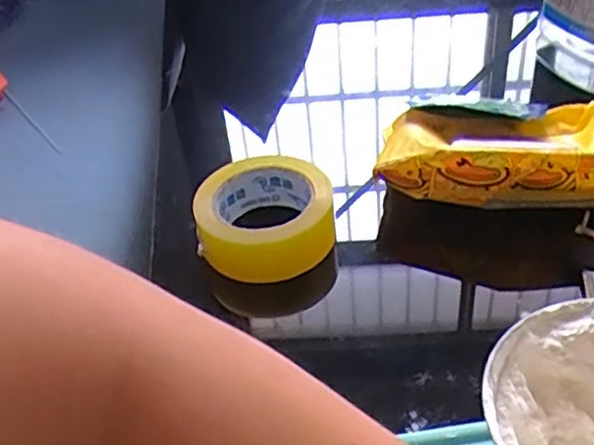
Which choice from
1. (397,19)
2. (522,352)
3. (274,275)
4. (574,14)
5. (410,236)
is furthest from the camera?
(397,19)

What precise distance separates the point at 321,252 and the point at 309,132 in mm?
2300

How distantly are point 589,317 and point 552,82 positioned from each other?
0.525 m

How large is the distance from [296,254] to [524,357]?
7.48 inches

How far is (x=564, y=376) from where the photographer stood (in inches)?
15.18

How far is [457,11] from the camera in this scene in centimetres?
232.3

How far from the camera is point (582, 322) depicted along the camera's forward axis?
38.5 centimetres

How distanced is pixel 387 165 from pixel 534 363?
0.204 metres

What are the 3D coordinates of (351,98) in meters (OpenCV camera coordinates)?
(0.208, -0.473, 2.599)

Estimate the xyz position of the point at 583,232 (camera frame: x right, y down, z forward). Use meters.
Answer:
(0.214, 0.007, 0.509)

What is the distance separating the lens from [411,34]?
2.418 m

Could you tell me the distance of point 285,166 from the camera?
1.842 ft

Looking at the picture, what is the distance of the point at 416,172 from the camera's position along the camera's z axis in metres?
0.534

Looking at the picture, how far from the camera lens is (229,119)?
2128 millimetres

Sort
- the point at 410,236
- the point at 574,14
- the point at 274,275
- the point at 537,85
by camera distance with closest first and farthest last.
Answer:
1. the point at 274,275
2. the point at 410,236
3. the point at 574,14
4. the point at 537,85

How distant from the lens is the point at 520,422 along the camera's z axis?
36.5 centimetres

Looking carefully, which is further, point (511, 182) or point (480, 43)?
point (480, 43)

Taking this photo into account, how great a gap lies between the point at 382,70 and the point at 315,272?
2168 millimetres

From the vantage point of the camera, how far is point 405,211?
0.554 m

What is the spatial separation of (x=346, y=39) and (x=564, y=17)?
1.677 m

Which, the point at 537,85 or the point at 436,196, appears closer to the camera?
the point at 436,196

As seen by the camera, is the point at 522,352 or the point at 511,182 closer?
the point at 522,352

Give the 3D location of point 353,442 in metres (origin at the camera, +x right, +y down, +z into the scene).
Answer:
(0.016, 0.064, 0.196)
